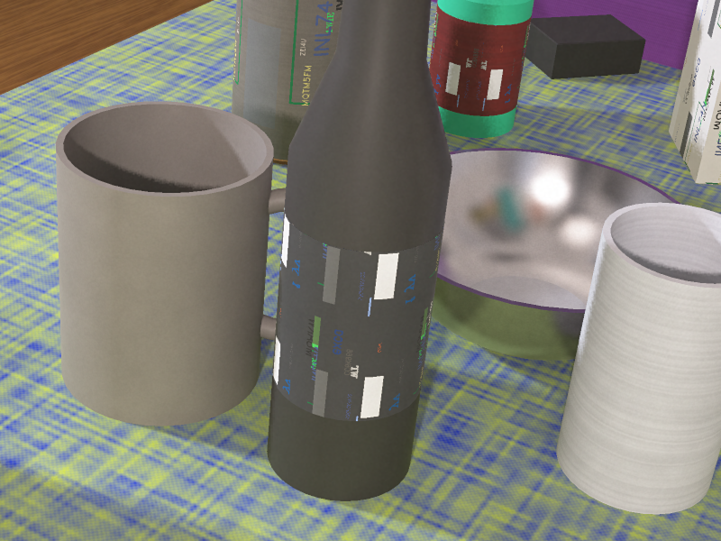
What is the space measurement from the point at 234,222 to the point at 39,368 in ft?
0.418

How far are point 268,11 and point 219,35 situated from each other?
0.219 m

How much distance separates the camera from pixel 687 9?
3.532 feet

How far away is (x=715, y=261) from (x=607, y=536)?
120 millimetres

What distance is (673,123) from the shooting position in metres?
0.868

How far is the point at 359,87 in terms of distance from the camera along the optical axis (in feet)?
1.510

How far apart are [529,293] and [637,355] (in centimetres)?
16.9

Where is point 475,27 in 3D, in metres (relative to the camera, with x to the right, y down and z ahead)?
(0.069, -0.145, 0.807)

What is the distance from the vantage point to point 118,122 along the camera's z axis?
57.9 cm

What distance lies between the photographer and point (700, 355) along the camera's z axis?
0.508 m

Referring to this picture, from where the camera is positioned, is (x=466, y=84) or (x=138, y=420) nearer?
(x=138, y=420)

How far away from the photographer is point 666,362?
510 millimetres

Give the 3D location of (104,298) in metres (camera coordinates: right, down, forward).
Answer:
(-0.102, 0.011, 0.539)

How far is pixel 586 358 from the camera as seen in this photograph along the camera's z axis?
53.8 cm

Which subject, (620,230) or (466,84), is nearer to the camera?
(620,230)

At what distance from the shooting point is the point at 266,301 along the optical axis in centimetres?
65.8

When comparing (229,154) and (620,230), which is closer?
(620,230)

